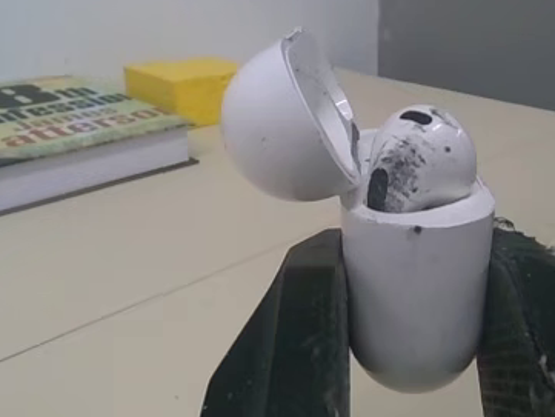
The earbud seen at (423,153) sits 7.5 cm from the camera.
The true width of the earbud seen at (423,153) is 1.4 cm.
